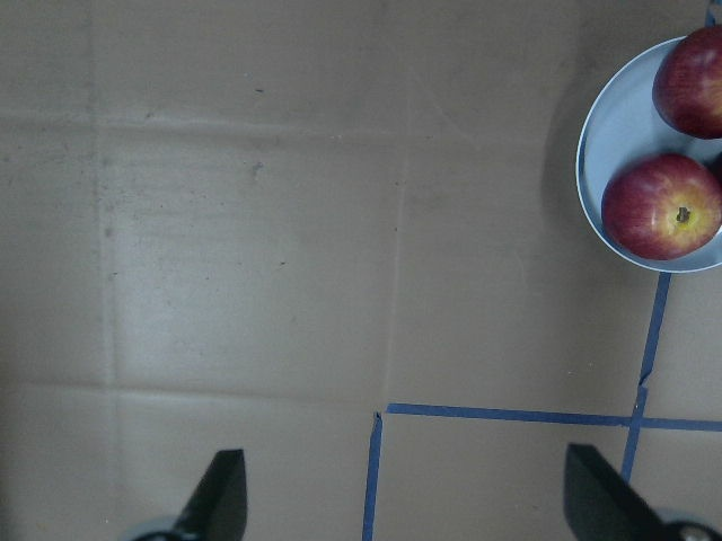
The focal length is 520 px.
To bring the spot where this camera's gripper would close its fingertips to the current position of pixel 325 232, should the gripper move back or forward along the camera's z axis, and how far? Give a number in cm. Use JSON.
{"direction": "forward", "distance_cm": 28.1}

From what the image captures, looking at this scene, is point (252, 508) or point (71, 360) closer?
point (71, 360)

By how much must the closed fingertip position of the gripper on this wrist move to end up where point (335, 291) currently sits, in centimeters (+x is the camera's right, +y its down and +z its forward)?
(-3.9, -3.9, 29.2)

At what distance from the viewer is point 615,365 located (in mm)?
468

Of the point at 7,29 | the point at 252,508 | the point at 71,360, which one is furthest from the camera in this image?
the point at 252,508

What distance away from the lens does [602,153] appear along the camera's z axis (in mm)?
422

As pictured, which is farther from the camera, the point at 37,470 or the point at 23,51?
the point at 37,470

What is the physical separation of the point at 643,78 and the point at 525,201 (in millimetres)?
128

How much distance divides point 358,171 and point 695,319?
0.324 meters

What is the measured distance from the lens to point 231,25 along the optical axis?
0.405m

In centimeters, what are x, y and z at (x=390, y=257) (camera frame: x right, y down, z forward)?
(2.0, -0.8, 44.6)

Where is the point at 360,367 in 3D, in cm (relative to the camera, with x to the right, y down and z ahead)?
(-0.7, 9.1, 46.8)

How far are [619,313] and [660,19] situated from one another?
241 mm

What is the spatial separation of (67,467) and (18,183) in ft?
0.870

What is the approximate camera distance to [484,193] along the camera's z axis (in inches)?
17.09

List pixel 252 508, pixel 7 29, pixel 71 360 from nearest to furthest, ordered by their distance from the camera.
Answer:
pixel 7 29, pixel 71 360, pixel 252 508

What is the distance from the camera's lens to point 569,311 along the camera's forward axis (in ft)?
1.498

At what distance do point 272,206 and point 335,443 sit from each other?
0.740 feet

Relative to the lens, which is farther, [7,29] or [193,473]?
[193,473]

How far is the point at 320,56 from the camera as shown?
410 mm

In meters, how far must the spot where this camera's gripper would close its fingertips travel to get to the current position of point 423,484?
0.367

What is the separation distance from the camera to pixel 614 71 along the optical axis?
41.3cm

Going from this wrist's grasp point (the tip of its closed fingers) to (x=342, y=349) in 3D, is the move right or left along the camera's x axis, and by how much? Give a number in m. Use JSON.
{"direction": "left", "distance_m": 0.034}

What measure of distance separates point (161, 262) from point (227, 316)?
0.072m

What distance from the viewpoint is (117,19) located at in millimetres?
403

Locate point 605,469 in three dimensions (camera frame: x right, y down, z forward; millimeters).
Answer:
(58, 50, 128)

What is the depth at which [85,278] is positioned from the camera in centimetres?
44.8
